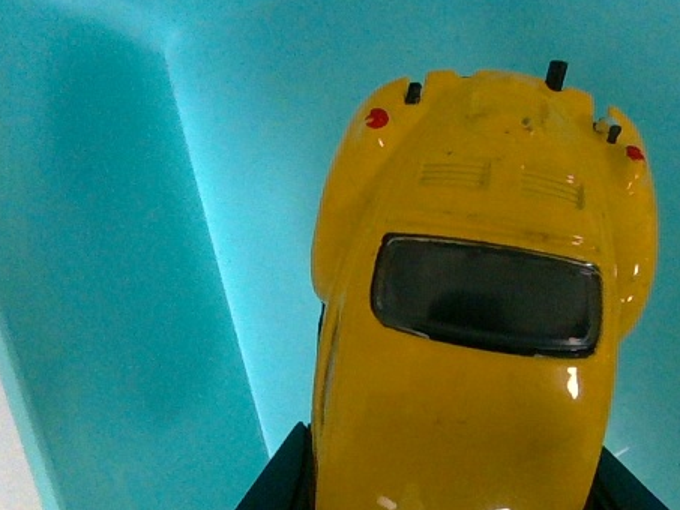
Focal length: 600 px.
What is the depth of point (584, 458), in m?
0.072
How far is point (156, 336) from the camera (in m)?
0.188
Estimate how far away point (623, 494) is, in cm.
7.3
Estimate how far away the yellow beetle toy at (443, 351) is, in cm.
7.3
